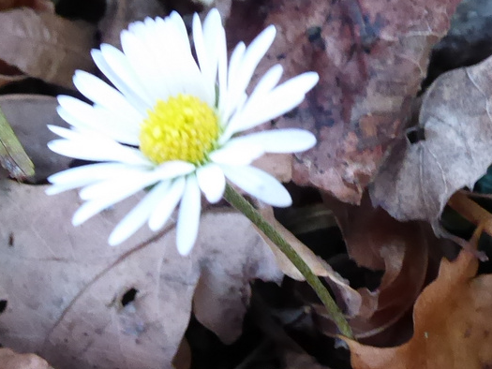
<question>Can you tell how far the white daisy flower is from the camera (centimeters)? A rough figure will do.</question>
<answer>Maybe 9cm.</answer>
<question>Estimate depth: the yellow flower center. Answer in centimeters. A rough figure will do.</question>
<answer>Its depth is about 9cm.</answer>
<question>Along the viewing direction, how far away is the white petal located at (262, 145) (centimeters)? A rough figure will do.</question>
<answer>The camera is 8cm from the white petal located at (262, 145).</answer>
<question>Please report the distance between the lens and the green flower stem located at (291, 256). Answer in centimeters. A rough figure will do.</question>
<answer>Looks like 8cm.</answer>
<question>The spot at pixel (112, 136) is how far from the camera (centimeters)? A rough figure will do.</question>
<answer>Estimated at 9cm.</answer>
<question>Next, the distance between the white petal located at (262, 145) and the green flower stem located at (291, 256). Answer in centimeters. A rough figure will do.</question>
<answer>Close to 1cm.</answer>
